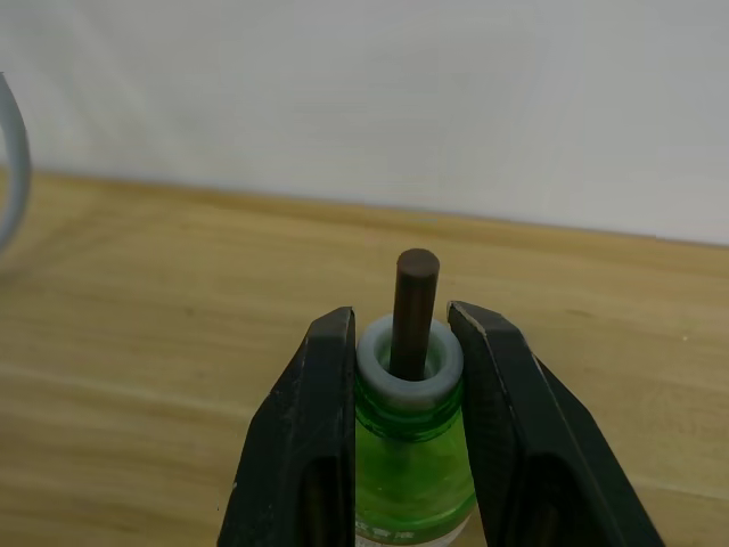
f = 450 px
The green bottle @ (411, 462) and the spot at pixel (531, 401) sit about 3.5cm from each other.
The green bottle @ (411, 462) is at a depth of 9.1cm.
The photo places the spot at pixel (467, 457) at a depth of 9.4cm.
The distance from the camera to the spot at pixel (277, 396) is 7.1cm.
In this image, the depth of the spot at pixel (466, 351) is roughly 8.5cm.
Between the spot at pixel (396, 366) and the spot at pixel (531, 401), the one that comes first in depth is the spot at pixel (531, 401).
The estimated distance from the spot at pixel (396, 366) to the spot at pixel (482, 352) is 1.7cm.
